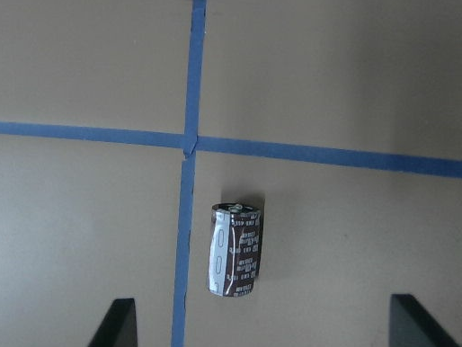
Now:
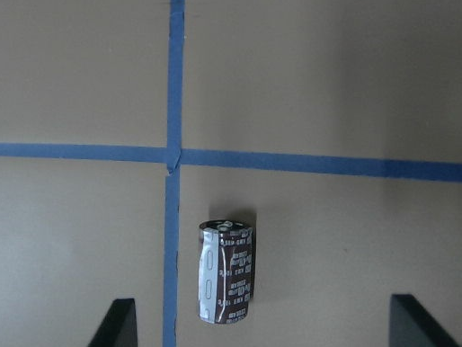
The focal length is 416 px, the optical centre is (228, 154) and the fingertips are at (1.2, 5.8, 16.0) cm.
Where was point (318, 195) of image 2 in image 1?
[324, 184]
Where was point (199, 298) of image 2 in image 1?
[210, 272]
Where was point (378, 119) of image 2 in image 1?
[385, 116]
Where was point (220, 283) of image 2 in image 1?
[230, 259]
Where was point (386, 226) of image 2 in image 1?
[384, 215]
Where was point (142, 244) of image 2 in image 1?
[157, 222]
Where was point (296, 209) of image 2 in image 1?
[302, 196]
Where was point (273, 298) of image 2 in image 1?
[277, 275]
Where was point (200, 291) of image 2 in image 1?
[211, 266]
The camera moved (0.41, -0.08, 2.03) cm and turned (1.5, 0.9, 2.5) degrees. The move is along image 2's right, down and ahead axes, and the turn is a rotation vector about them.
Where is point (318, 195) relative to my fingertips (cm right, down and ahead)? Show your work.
In image 1: (324, 184)
Lens distortion: small
Without the rotation = (324, 184) rotated by (-1.5, -0.9, -2.5) degrees = (319, 191)
Disparity in y = 191 - 195 = -4 px, too small to triangulate
Estimated depth ≈ 23.2 cm
Right of the camera = (x - centre x) × depth / focal length = (318 - 228) × 23.2 / 416 = 5.0 cm
Down from the camera = (y - centre y) × depth / focal length = (195 - 154) × 23.2 / 416 = 2.3 cm
From the fingertips = (right, down, depth) - fingertips = (5.0, 2.3, 23.2) - (1.2, 5.8, 16.0) = (3.8, -3.5, 7.2) cm
Between the fingers? no
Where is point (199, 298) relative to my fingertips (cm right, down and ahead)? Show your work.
In image 1: (210, 272)
Lens distortion: small
Without the rotation = (210, 272) rotated by (-1.5, -0.9, -2.5) degrees = (209, 285)
Disparity in y = 285 - 298 = -13 px
Pixels from centre = 285 - 154 = 131 px
Depth = (focal length × move down - pixels from centre × move ahead) / disparity = (416 × (-0.08) - 131 × 2.03) / (-13) = (-33.28 - 265.93) / (-13) = -299.21 / (-13) = 23.0 cm
Right of the camera = (x - centre x) × depth / focal length = (199 - 228) × 23.0 / 416 = -1.6 cm
Down from the camera = (y - centre y) × depth / focal length = (298 - 154) × 23.0 / 416 = 8.0 cm
From the fingertips = (right, down, depth) - fingertips = (-1.6, 8.0, 23.0) - (1.2, 5.8, 16.0) = (-2.8, 2.2, 7.0) cm
Between the fingers? no
